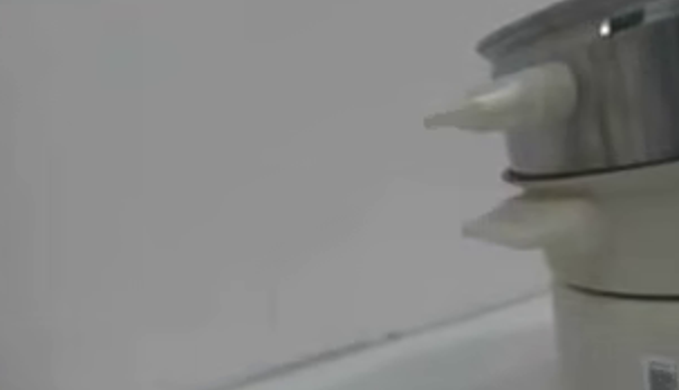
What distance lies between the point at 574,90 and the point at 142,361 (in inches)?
20.50

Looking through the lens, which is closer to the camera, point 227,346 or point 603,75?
point 603,75

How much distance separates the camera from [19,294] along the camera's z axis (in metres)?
0.688

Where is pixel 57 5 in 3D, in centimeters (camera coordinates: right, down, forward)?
(-24.0, -15.9, 67.1)

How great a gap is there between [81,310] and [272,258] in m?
0.182

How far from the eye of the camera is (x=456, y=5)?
68.5cm

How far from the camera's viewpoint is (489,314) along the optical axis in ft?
2.252

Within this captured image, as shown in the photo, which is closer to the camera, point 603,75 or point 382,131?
point 603,75

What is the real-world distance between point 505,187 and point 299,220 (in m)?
0.198

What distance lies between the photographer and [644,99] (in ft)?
0.941

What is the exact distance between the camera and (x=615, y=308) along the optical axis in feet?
1.075

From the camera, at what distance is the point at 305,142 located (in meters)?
0.689

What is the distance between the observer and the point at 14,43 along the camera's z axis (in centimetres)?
67.1

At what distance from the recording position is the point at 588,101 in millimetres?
309

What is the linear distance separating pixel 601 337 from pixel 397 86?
393 millimetres

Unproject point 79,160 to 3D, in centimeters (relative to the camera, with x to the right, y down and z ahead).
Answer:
(-23.0, -2.9, 68.1)

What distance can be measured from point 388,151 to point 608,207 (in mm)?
387

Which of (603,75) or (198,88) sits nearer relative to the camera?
(603,75)

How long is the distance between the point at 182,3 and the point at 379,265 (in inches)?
11.48

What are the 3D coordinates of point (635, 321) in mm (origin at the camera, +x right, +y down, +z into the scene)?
(133, 56, 316)

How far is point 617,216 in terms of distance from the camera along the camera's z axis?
311 mm
